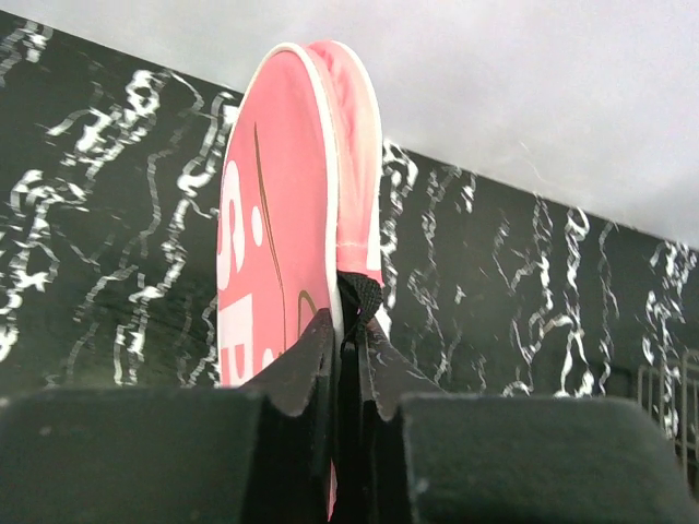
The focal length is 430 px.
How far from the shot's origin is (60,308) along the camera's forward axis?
1.036ft

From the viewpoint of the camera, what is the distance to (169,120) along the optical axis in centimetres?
37.0

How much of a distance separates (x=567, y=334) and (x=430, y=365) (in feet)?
0.504

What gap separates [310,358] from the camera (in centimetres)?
9.8

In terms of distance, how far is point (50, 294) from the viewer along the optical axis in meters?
0.316

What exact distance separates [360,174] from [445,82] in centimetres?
24.3

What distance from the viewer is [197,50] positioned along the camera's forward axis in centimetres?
35.4

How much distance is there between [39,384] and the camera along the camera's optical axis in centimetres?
30.1

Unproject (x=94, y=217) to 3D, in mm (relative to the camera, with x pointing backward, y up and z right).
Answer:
(-336, 38, -204)

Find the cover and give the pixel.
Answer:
[279,197]

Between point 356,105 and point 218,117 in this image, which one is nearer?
point 356,105

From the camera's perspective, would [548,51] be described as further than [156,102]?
No

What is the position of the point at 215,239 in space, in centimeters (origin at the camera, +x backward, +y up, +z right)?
(-35.6, 2.2, -11.3)

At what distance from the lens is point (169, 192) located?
0.356 meters

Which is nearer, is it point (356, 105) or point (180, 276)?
point (356, 105)

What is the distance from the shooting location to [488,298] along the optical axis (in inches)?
16.16

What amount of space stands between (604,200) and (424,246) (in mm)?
206

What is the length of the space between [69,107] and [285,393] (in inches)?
15.16
